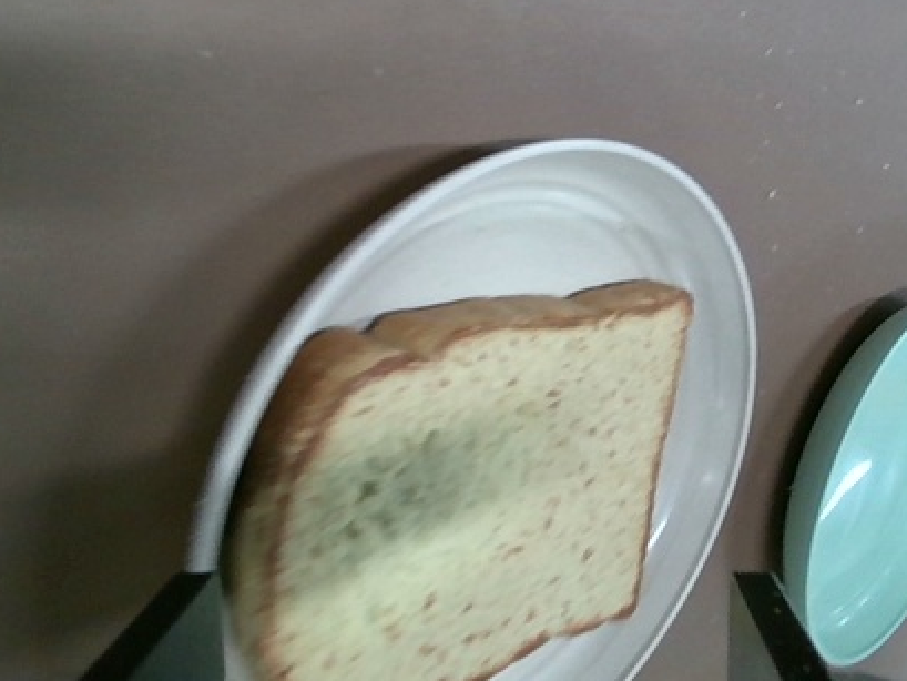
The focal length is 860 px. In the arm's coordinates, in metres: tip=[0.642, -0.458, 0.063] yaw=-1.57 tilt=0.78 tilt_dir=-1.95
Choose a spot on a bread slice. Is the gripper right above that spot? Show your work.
Bread slice: pixel (444, 509)
Going straight down, the gripper lands at: (346, 485)
Gap right in the picture ≈ 0.027 m
Gap up in the picture ≈ -0.020 m
Picture right, in the arm's axes = (cos(yaw), sin(yaw)) = (cos(-1.57), sin(-1.57)) = (0.001, -1.000)
Picture up, in the arm's axes = (-sin(yaw), cos(yaw)) = (1.000, 0.001)
Move = gap right × picture right + gap up × picture up = 0.027 × (0.001, -1.000) + (-0.020) × (1.000, 0.001) = (-0.020, -0.027) m
Target = tip + move = (0.642, -0.458) + (-0.020, -0.027) = (0.622, -0.485) m
Length of the move = √((-0.020)² + (-0.027)²) = 0.034 m
Lined up (within 0.02 m)? 0.034 ≥ 0.02, so no
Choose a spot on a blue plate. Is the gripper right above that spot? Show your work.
Blue plate: pixel (897, 438)
Going straight down, the gripper lands at: (346, 485)
Gap right in the picture ≈ 0.348 m
Gap up in the picture ≈ -0.145 m, after correcting for the viewing angle (in raw pixels, the point is above the landing spot)
Picture right, in the arm's axes = (cos(yaw), sin(yaw)) = (cos(-1.57), sin(-1.57)) = (0.001, -1.000)
Picture up, in the arm's axes = (-sin(yaw), cos(yaw)) = (1.000, 0.001)
Move = gap right × picture right + gap up × picture up = 0.348 × (0.001, -1.000) + (-0.145) × (1.000, 0.001) = (-0.145, -0.348) m
Target = tip + move = (0.642, -0.458) + (-0.145, -0.348) = (0.497, -0.806) m
Length of the move = √((-0.145)² + (-0.348)²) = 0.377 m
Lined up (within 0.02 m)? 0.377 ≥ 0.02, so no
